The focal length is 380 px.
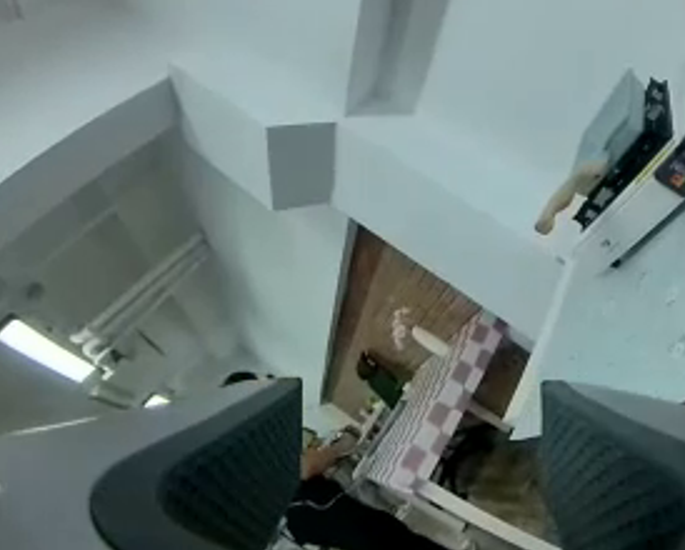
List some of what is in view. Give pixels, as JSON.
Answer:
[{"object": "pan", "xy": [623, 146]}]

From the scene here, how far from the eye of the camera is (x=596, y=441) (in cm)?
6.9

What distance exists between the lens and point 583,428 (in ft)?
0.238

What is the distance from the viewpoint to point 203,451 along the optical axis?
0.068 m

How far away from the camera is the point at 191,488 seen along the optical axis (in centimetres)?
6.5
